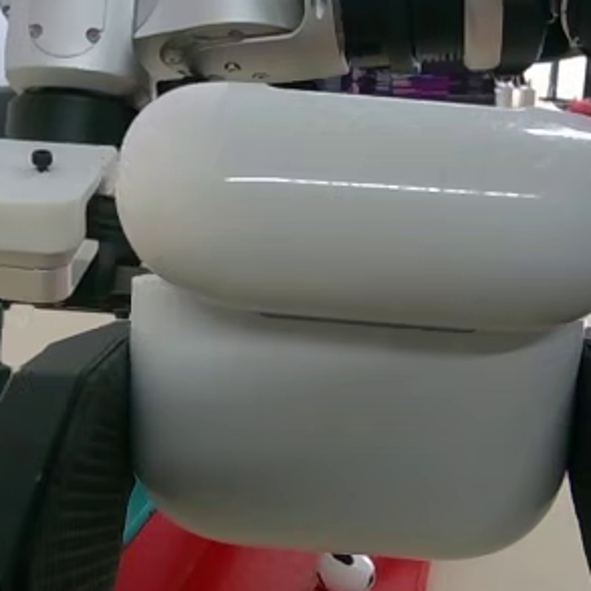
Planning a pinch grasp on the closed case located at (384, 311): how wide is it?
Roughly 4.9 centimeters

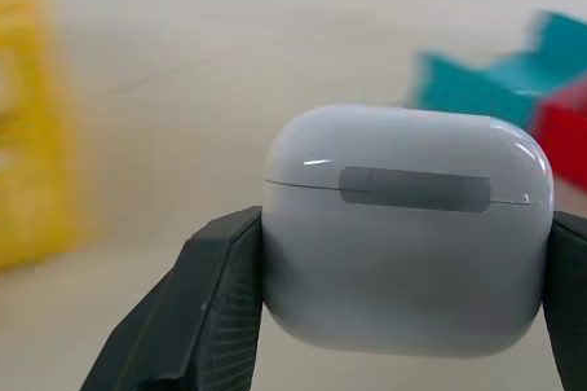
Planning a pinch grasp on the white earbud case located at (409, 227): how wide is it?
Roughly 4.8 centimeters

